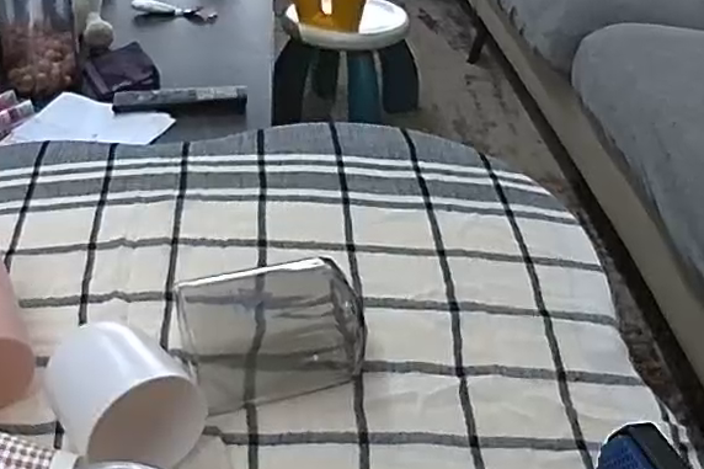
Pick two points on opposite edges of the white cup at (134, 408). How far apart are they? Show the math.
True size ≈ 8.4 cm
Edge pixels: (53, 355), (192, 447)
Size in the image = √((192 − 53)² + (447 − 355)²) = 167 px
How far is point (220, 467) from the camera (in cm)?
37.4
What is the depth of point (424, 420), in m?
0.401
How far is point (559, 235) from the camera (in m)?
0.530
